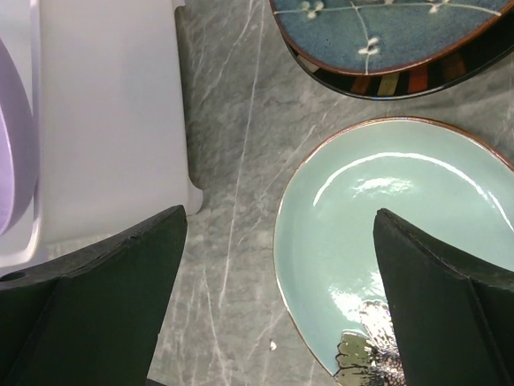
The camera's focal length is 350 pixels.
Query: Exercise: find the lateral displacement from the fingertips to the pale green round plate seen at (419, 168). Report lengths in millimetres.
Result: 95 millimetres to the right, approximately.
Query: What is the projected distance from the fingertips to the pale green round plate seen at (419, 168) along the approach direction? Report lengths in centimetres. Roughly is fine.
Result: The pale green round plate seen at (419, 168) is 8 centimetres ahead.
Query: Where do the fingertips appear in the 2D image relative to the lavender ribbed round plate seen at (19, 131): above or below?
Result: The fingertips appear below the lavender ribbed round plate seen at (19, 131) in the 2D image.
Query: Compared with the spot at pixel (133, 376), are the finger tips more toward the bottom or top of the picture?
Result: The finger tips are nearer the top of the picture than the spot at pixel (133, 376).
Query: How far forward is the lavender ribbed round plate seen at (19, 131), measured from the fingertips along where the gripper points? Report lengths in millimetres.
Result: Looks like 74 millimetres.
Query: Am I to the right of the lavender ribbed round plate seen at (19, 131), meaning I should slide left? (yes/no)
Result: Yes.
